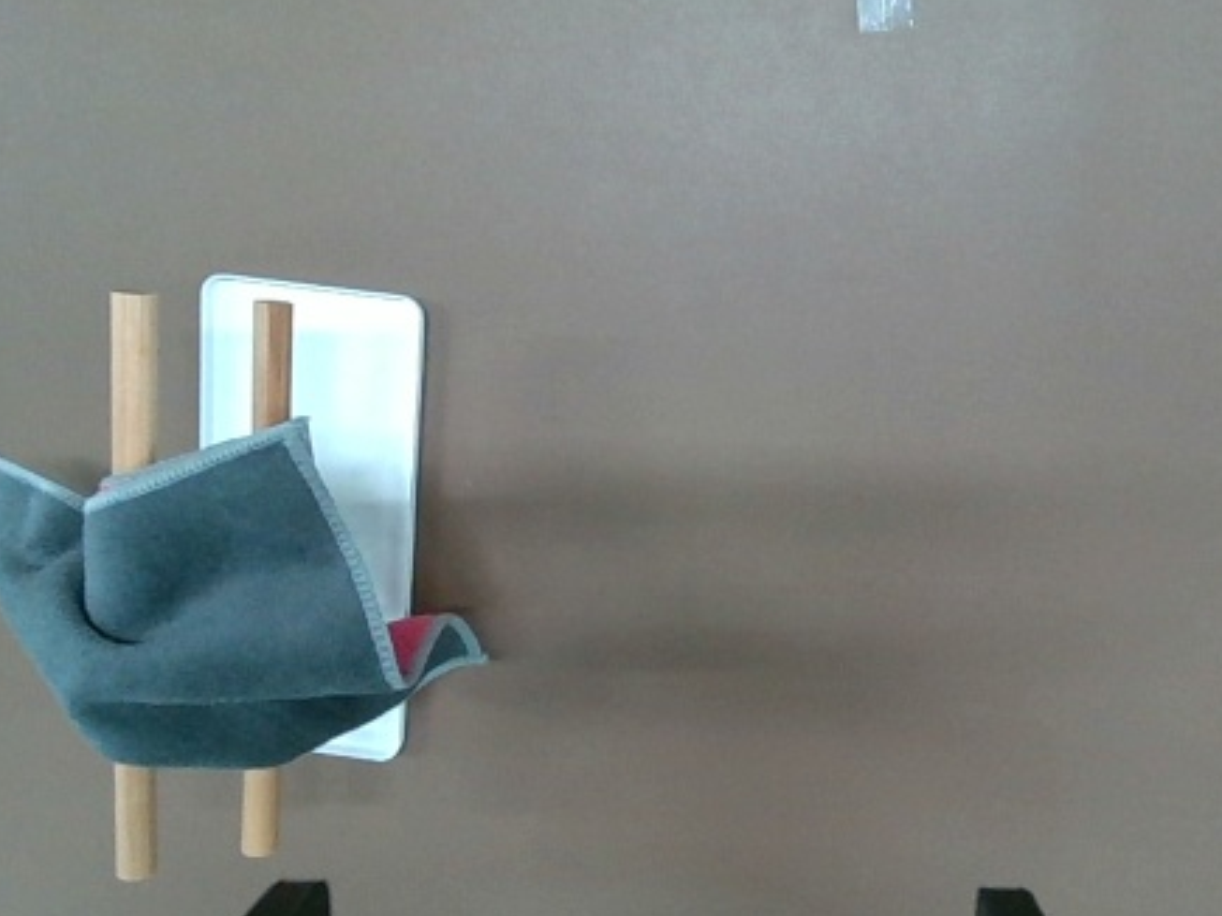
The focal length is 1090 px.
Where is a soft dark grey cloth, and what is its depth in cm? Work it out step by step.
Location: (192, 602)
Edges: (215, 446), (253, 764)
Size in the image = sqrt((253 - 215)^2 + (764 - 446)^2) = 320 px
True size: about 13.3 cm
Distance = focal length * true size / size in the image = 1090 * 13.3 / 320 = 45.3 cm
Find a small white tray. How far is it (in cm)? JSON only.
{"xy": [360, 341], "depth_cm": 52.5}
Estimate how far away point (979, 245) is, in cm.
51.0
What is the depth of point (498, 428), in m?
0.538
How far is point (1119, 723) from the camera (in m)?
0.560
